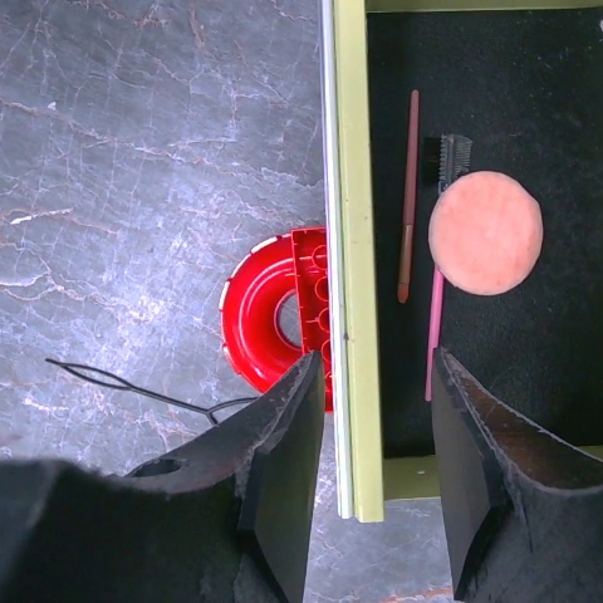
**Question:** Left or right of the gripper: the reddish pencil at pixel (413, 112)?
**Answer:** right

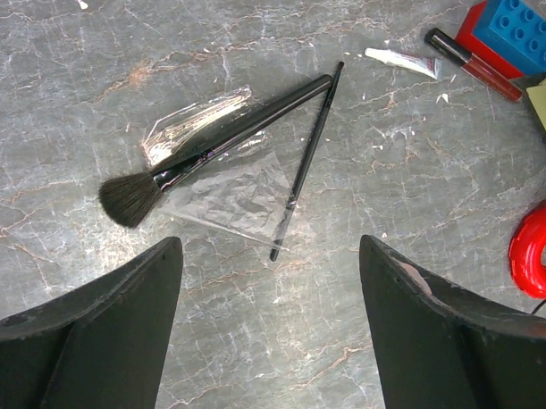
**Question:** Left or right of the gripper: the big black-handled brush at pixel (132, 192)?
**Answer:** left

